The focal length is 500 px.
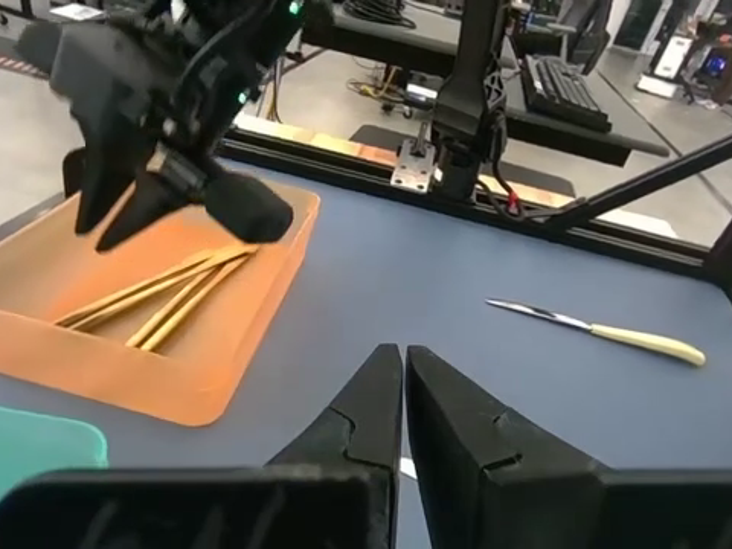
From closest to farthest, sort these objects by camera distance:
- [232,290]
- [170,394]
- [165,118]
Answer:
[165,118], [170,394], [232,290]

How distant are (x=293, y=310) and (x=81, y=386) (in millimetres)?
174

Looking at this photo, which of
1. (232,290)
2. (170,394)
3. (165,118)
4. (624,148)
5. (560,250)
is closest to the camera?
(165,118)

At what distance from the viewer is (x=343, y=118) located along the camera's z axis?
3.330 meters

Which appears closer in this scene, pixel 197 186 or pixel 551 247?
pixel 197 186

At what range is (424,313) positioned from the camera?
0.466 metres

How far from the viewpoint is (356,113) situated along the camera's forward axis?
136.28 inches

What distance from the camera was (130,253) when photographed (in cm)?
45.1

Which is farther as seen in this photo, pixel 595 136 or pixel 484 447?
pixel 595 136

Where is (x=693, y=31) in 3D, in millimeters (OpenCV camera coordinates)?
(3042, -2263, 4616)

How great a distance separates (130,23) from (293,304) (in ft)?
0.808

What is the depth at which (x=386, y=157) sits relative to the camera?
29.09 inches

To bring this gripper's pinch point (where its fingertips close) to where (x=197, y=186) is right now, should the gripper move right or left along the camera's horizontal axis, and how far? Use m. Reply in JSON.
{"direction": "left", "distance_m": 0.105}

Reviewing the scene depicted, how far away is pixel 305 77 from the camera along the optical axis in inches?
153.72

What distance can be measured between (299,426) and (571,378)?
24.4 cm

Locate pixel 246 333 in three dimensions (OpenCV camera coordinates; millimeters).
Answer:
(-77, 38, 318)

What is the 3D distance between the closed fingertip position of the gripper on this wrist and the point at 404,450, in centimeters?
22.1

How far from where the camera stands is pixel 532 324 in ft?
1.593

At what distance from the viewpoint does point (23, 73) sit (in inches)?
118.96

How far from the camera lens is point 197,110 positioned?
28.0 centimetres

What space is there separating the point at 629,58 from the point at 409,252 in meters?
5.528

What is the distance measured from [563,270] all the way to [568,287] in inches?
1.34

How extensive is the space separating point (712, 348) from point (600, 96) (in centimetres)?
75.1

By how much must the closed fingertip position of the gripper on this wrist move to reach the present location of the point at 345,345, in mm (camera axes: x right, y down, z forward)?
(-26, 39, 300)

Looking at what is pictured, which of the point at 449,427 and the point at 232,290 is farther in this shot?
the point at 232,290

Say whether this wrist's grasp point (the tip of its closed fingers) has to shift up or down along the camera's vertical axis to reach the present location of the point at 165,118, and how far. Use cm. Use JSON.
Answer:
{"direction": "up", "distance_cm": 10.5}

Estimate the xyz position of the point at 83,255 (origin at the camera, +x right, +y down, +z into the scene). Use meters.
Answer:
(-0.242, -0.016, 0.417)
